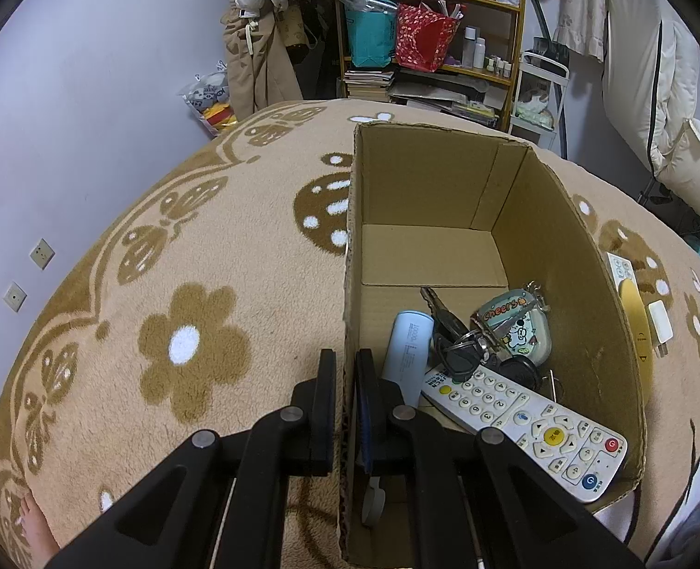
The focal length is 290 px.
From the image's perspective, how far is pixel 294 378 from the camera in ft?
0.61

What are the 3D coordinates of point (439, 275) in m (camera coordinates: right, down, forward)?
(0.076, -0.008, 0.233)

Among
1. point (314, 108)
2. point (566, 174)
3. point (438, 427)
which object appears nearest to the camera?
point (438, 427)

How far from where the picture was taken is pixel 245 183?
1.071 feet

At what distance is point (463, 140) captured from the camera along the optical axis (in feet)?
0.59

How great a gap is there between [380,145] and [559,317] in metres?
0.18

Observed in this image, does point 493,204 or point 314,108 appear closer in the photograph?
point 493,204

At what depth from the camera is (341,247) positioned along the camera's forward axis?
9.91 inches

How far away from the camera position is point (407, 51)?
2.344 feet

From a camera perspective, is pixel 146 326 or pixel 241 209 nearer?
pixel 146 326

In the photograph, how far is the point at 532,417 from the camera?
0.12 meters

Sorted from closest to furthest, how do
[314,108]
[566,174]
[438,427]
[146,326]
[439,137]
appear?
[438,427]
[439,137]
[146,326]
[566,174]
[314,108]

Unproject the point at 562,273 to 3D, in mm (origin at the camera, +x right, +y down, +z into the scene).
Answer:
(140, -7, 151)

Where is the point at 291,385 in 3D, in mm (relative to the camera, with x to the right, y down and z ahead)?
(-40, 69, 184)

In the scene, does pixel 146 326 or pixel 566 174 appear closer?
pixel 146 326

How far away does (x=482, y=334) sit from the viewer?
165mm

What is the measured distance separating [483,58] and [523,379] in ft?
3.88

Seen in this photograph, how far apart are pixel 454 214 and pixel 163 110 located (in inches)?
46.80

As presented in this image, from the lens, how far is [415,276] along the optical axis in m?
0.23

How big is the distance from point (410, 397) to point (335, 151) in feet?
1.05

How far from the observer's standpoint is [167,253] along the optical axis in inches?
10.48

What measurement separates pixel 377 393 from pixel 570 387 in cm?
13.7

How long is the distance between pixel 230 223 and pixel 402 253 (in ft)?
0.59
